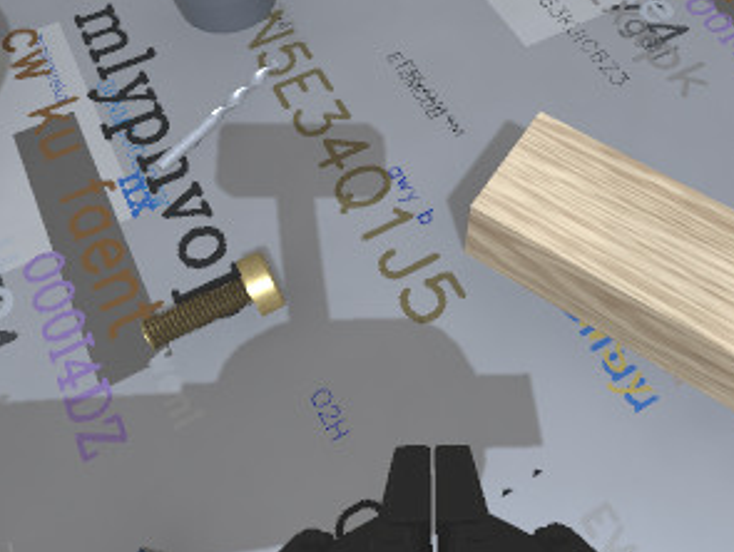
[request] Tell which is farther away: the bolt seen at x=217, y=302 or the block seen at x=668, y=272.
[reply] The bolt
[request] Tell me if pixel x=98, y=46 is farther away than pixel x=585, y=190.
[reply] Yes
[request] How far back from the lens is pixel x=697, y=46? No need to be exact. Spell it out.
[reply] Twenty-eight centimetres
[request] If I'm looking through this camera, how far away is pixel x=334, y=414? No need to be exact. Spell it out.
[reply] Twenty-three centimetres
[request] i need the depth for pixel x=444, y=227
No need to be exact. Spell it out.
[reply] Twenty-five centimetres
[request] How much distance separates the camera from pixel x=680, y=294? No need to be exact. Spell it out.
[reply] Nineteen centimetres
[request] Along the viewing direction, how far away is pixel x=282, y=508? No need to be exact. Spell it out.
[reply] Twenty-one centimetres
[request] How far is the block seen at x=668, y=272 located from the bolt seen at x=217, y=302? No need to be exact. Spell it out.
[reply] Sixteen centimetres
